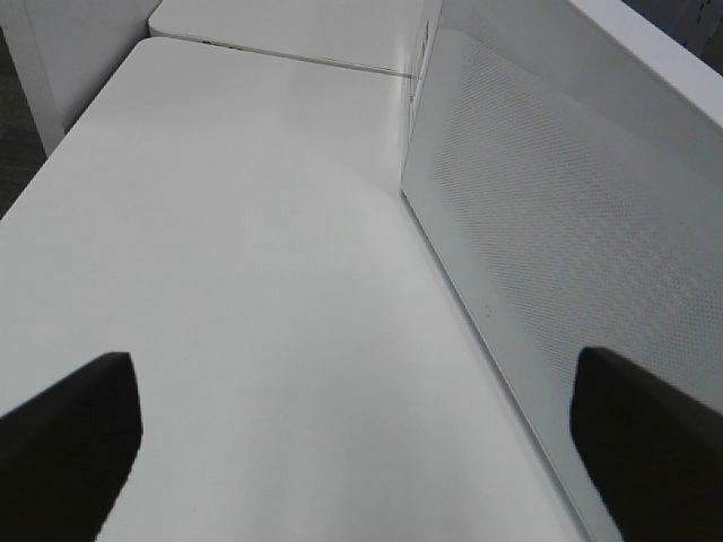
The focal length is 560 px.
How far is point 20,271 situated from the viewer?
0.430 m

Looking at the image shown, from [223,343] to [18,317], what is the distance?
0.146 meters

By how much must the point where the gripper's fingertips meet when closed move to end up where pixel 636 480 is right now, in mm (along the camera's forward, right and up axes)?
(-21, 49, -10)

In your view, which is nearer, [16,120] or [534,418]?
[534,418]

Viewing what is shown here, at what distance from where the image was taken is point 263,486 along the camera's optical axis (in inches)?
13.51

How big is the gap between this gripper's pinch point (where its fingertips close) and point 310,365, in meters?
0.289

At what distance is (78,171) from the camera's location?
0.511 m

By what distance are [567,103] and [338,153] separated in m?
0.303

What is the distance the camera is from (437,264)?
48.0 cm

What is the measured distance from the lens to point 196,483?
340mm

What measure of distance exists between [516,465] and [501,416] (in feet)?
0.112

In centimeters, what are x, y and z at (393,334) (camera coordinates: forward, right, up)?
(42.7, 2.6, -6.8)

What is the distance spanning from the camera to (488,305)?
0.418 meters

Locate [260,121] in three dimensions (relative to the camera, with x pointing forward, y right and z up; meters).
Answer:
(0.589, -0.105, 0.132)

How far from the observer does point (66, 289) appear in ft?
1.388

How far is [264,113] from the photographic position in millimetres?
599

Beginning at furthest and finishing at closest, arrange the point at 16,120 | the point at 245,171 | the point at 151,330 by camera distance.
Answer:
the point at 16,120 → the point at 245,171 → the point at 151,330

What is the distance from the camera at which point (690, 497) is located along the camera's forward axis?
0.084 m

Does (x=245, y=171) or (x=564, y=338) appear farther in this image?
(x=245, y=171)

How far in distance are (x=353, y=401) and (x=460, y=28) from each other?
10.59 inches

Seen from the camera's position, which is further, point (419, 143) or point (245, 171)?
point (245, 171)

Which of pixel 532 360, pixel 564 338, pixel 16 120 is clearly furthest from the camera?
pixel 16 120

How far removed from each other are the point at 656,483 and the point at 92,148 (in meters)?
0.549

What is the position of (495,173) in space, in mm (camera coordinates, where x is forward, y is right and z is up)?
(374, 91, 49)

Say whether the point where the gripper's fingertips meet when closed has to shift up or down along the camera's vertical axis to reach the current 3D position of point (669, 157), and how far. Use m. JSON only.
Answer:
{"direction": "up", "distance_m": 0.070}

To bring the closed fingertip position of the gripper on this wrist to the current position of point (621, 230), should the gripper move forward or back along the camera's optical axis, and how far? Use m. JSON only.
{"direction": "forward", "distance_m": 0.154}

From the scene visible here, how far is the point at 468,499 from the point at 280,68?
1.666 feet
